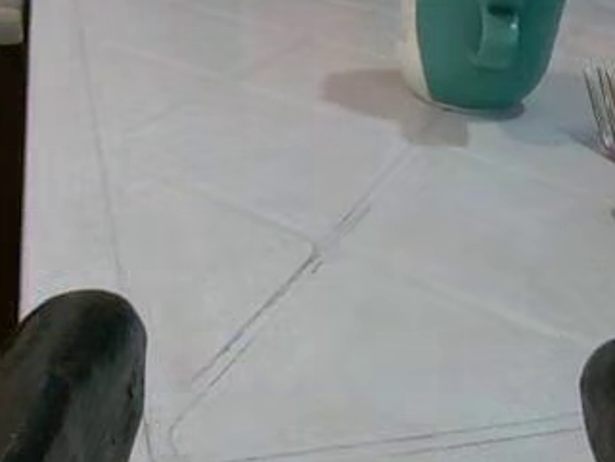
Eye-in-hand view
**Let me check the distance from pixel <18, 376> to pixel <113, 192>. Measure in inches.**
8.5

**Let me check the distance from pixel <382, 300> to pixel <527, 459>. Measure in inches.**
2.9

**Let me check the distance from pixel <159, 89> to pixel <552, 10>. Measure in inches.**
7.4

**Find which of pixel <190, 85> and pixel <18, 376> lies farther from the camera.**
pixel <190, 85>

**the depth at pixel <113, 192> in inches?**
11.3

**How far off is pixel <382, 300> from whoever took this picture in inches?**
9.4

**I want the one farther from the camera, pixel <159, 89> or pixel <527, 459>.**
pixel <159, 89>

